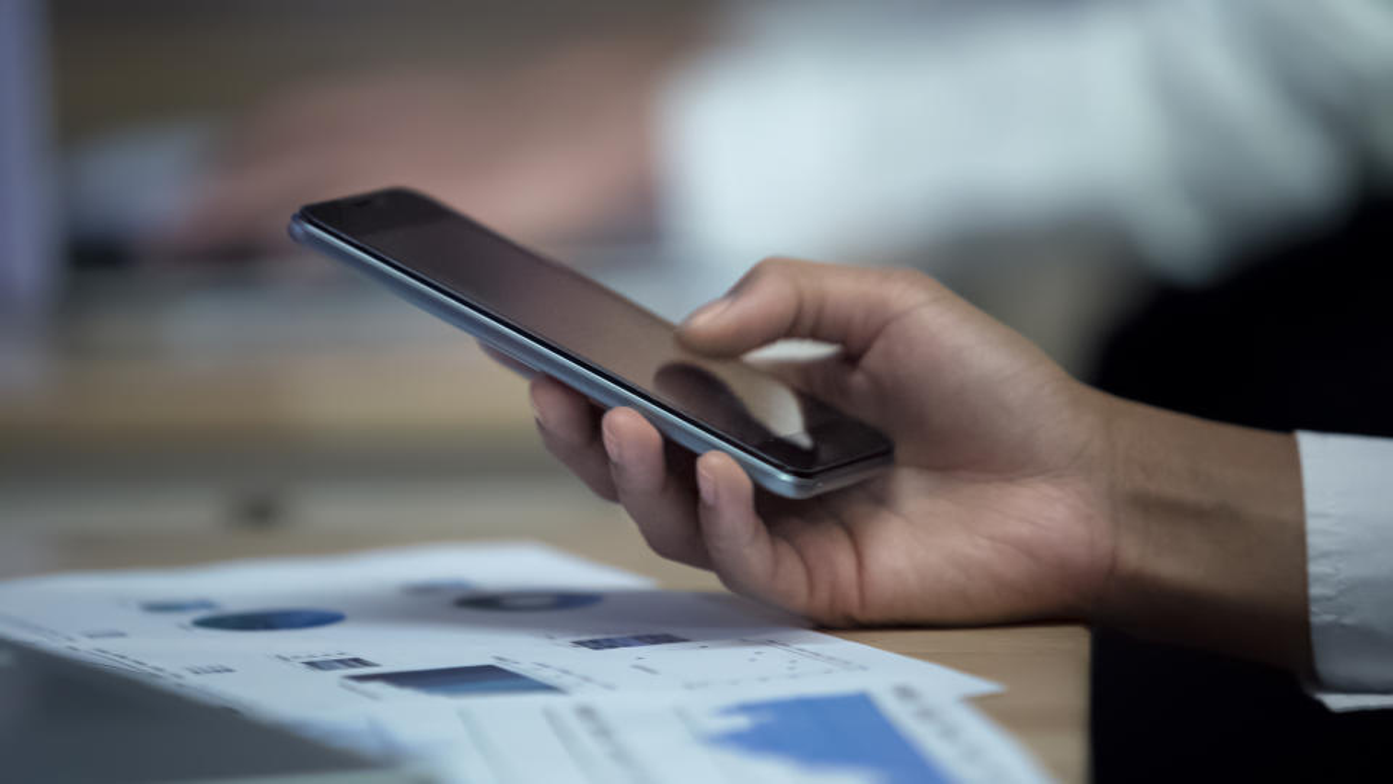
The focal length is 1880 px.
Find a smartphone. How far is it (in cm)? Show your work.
Location: (591, 341)
Edges: (303, 206), (874, 472)
Size in pixels = √((874 − 303)² + (472 − 206)²) = 630 px
Physical size ≈ 13.5 cm
Depth = focal length × physical size ÷ size in pixels = 1880 × 13.5 ÷ 630 = 40.3 cm
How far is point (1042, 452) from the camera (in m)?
0.431
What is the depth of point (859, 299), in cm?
44.1
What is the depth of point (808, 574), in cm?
40.5
